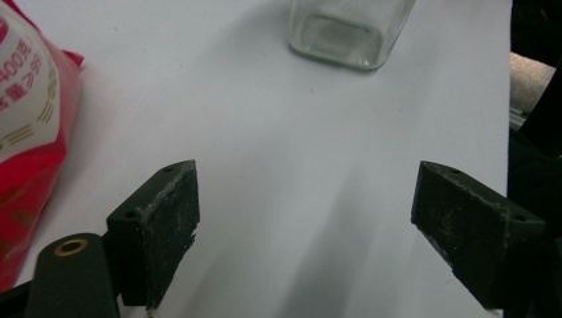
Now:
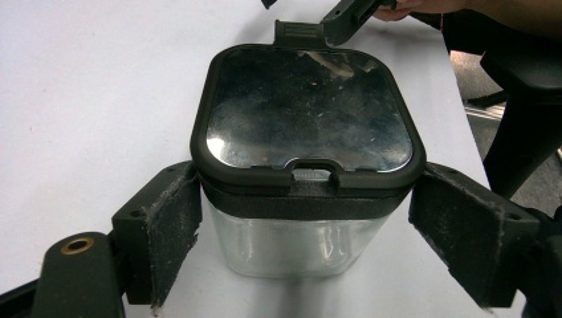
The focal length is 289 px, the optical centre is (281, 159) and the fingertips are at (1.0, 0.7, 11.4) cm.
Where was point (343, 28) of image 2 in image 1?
out of view
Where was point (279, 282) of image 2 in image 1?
[322, 65]
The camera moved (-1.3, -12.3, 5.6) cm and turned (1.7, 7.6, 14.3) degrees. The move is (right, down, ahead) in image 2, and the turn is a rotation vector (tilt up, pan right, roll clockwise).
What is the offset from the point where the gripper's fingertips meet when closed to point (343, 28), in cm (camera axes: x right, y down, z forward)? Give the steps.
In image 1: out of view, so can't triangulate
Depth ~ 24.3 cm
Right of the camera = (x - centre x) * depth / focal length = (343 - 281) * 24.3 / 289 = 5.2 cm
Down from the camera = (y - centre y) * depth / focal length = (28 - 159) * 24.3 / 289 = -11.0 cm
Offset = (right, down, depth) - fingertips = (5.2, -11.0, 24.3) - (1.0, 0.7, 11.4) = (4.2, -11.7, 12.9) cm
Would the fingertips close on that exact spot? no
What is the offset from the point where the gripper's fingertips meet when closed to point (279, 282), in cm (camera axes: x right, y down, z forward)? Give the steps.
In image 1: (322, 65)
Lens distortion: small
Corrected for the turn = (322, 65) rotated by (-1.7, -7.6, -14.3) degrees = (261, 72)
Disparity in y = 72 - 282 = -210 px
Pixels from centre = 72 - 159 = -87 px
Depth = (focal length * move down - pixels from centre * move ahead) / disparity = (289 * (-12.3) - (-87) * 5.6) / (-210) = (-3554.7 - (-487.2)) / (-210) = -3067.5 / (-210) = 14.6 cm
Right of the camera = (x - centre x) * depth / focal length = (279 - 281) * 14.6 / 289 = -0.1 cm
Down from the camera = (y - centre y) * depth / focal length = (282 - 159) * 14.6 / 289 = 6.2 cm
Offset = (right, down, depth) - fingertips = (-0.1, 6.2, 14.6) - (1.0, 0.7, 11.4) = (-1.1, 5.5, 3.2) cm
Would the fingertips close on that exact spot? no
